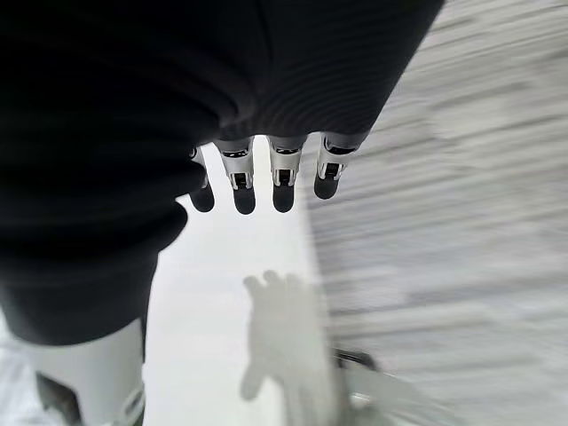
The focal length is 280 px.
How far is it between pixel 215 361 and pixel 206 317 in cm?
3.7

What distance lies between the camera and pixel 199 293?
0.258 metres

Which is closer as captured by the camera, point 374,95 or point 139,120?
point 139,120

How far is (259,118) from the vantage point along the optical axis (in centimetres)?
7.4

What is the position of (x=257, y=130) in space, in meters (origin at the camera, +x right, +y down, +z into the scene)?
(-0.004, -0.028, 0.081)

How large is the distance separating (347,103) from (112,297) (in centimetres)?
6.8

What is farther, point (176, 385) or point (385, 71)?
point (176, 385)

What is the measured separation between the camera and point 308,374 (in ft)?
0.739

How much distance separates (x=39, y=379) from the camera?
5.0cm

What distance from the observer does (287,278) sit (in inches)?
9.80

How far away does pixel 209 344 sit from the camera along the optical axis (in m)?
0.242

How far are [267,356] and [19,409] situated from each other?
0.220 m

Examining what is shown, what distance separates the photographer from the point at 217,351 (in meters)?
0.239

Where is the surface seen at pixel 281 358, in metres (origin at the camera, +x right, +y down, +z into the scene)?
(0.009, 0.108, 0.230)

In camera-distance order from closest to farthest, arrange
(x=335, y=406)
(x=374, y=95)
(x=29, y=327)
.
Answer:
(x=29, y=327) < (x=374, y=95) < (x=335, y=406)

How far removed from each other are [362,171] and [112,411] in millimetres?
701

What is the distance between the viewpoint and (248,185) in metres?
0.175

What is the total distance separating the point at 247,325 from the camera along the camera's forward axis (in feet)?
0.790

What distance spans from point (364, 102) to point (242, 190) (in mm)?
111

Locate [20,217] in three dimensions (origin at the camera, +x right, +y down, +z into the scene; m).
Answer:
(-0.036, -0.001, 0.040)

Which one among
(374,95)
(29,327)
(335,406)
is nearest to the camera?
(29,327)

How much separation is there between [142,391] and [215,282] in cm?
19.1

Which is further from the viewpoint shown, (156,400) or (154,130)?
(156,400)
